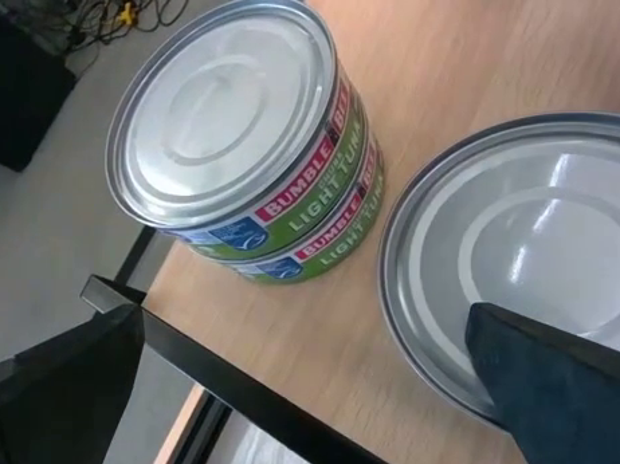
how do i move the hand so it points straight at the round silver-grey-topped metal tin at (541, 225), left/right and up/down
I need it in centimeters. Write numbers in words. Six centimetres to the right, two centimetres up
What is the can at (236, 136)'s position relative to the fingertips, in the tool frame in centimeters? Write numbers in words. Two centimetres to the left, four centimetres up, three centimetres forward
From this vantage point, how far off is the round silver-grey-topped metal tin at (541, 225) in centimeters? Write numbers in words. Eleven centimetres
